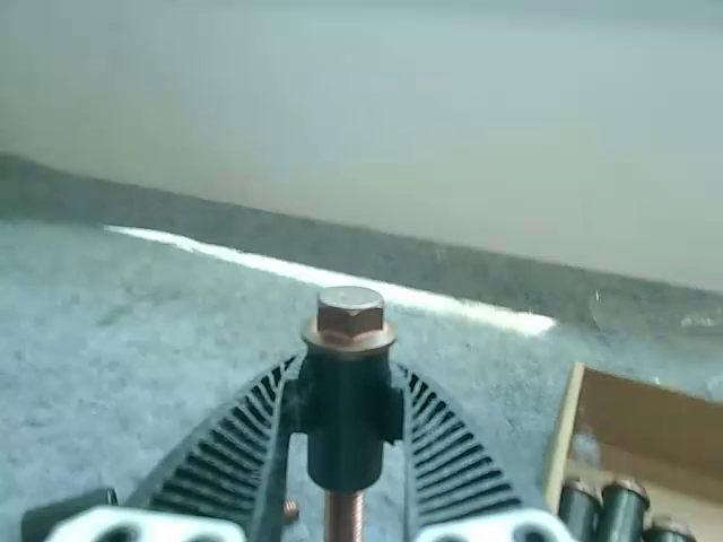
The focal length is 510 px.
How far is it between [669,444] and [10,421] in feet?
1.142

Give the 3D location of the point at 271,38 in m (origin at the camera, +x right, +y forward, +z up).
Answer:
(-0.093, 0.464, 0.212)

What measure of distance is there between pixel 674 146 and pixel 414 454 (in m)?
0.386

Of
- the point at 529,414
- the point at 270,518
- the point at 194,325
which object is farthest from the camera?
the point at 194,325

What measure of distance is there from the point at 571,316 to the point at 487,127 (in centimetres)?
17.1

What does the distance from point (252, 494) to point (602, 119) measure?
0.399 m

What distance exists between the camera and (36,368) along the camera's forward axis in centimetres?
31.4

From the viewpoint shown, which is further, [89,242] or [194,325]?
[89,242]

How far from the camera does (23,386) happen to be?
30.0cm

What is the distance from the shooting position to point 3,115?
25.22 inches

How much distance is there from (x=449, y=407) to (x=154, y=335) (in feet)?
0.966

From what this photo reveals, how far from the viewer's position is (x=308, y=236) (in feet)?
1.624

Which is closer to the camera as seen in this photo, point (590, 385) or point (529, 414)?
point (590, 385)

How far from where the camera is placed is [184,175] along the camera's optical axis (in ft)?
1.883

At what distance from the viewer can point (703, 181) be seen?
0.389 metres

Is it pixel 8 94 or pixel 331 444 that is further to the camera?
pixel 8 94

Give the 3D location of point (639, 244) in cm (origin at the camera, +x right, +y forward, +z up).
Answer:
(22.2, 42.8, 2.3)

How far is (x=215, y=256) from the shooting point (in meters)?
0.451

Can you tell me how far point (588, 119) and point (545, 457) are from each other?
26.5 centimetres

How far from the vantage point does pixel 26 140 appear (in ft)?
2.117

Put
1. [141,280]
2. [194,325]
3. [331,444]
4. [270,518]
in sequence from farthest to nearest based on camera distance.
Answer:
[141,280] → [194,325] → [331,444] → [270,518]

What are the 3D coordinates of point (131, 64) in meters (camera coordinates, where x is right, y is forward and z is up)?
(-0.254, 0.534, 0.216)

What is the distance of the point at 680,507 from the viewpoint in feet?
0.793
